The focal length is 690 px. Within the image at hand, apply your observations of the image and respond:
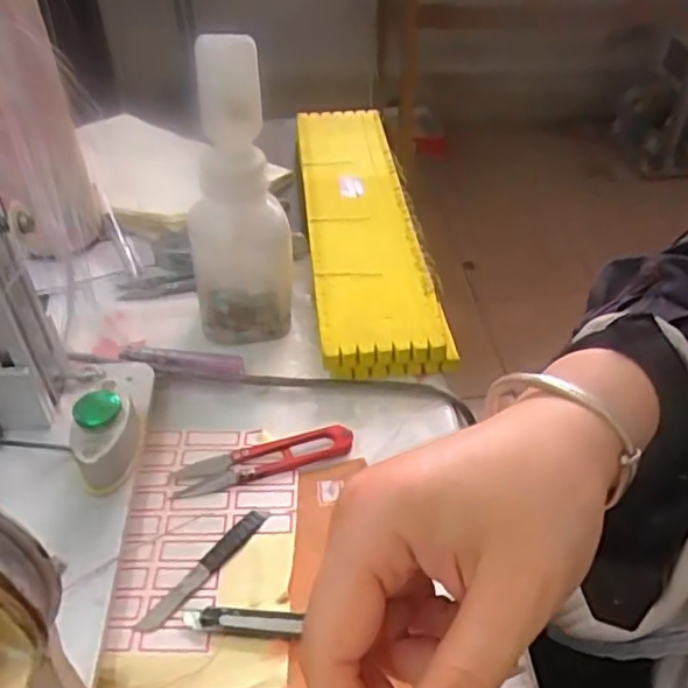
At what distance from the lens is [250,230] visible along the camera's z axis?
0.42 metres

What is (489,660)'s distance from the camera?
18.6 centimetres

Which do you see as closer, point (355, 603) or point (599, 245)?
point (355, 603)

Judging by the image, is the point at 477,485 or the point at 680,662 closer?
the point at 477,485

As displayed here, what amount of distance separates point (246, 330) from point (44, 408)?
0.13 m

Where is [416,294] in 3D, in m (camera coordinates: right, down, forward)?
(0.050, -0.034, 0.468)

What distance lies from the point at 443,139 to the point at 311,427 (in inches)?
57.72

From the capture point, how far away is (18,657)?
183 mm

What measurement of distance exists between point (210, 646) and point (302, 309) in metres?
0.24

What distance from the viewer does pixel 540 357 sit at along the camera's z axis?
218.3 cm

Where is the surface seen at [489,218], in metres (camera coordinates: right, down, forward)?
(0.426, -0.367, 1.993)

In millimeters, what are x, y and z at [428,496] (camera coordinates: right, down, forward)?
(25, 44, 200)

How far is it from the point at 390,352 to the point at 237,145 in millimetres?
152

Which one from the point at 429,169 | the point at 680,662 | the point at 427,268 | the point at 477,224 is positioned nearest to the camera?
the point at 680,662

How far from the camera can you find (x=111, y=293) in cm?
50.5

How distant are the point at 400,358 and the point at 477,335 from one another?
66.64 inches

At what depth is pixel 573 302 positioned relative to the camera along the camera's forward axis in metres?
2.19

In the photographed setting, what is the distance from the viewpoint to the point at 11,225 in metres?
0.32

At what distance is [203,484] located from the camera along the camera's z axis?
378 mm

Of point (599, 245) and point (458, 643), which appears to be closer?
point (458, 643)

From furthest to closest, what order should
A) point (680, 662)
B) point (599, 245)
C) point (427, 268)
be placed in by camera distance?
1. point (599, 245)
2. point (427, 268)
3. point (680, 662)

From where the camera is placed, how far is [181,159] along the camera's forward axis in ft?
2.02

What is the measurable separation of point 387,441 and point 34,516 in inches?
7.44
